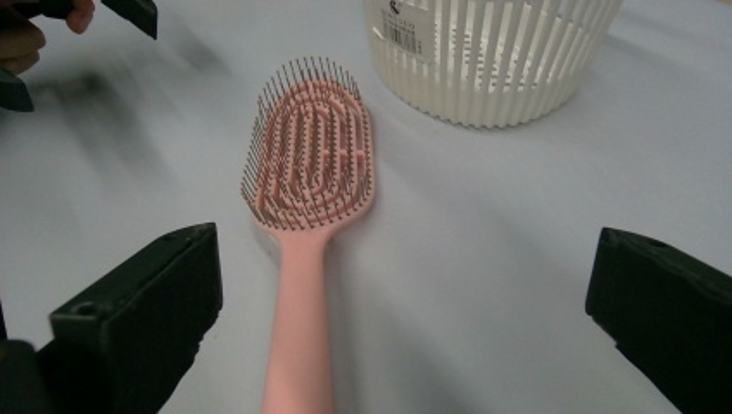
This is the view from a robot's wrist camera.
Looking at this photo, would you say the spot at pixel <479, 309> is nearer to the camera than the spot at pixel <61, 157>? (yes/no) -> yes
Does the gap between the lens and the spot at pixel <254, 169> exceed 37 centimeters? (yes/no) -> no
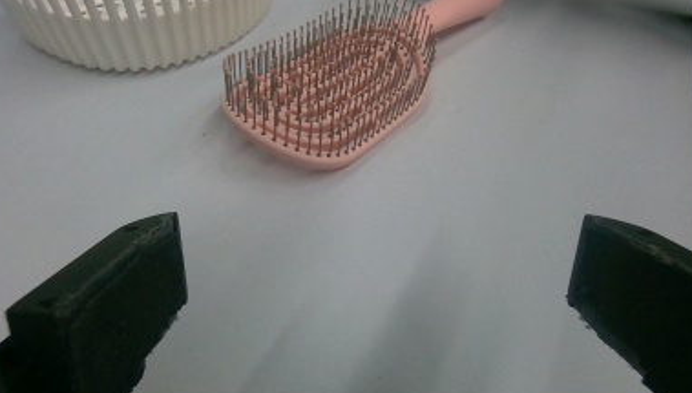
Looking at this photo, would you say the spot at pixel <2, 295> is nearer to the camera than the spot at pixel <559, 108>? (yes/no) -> yes
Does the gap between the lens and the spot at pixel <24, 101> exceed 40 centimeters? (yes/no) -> no
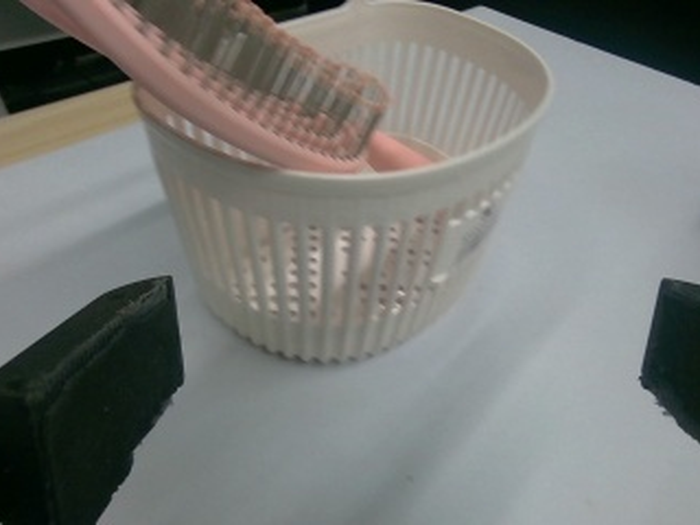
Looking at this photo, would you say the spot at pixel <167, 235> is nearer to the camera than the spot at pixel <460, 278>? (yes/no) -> no
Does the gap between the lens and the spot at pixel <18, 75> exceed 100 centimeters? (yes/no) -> yes
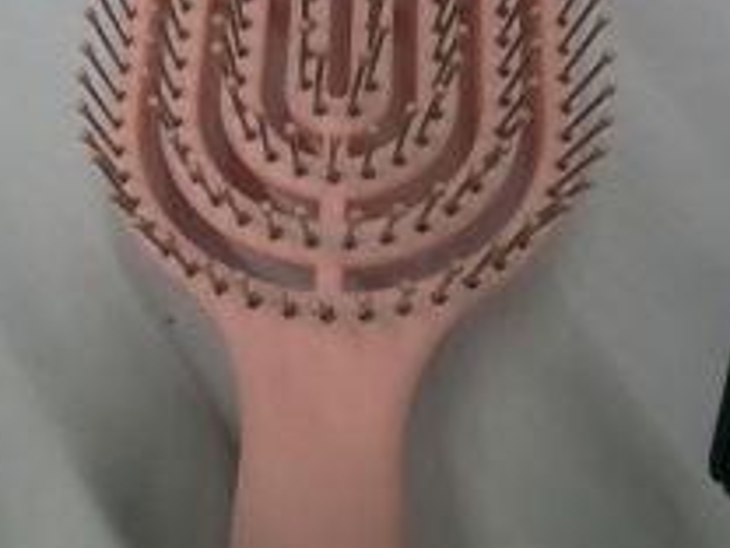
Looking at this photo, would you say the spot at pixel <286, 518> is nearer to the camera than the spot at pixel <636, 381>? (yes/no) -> yes
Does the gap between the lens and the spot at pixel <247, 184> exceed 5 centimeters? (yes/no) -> yes
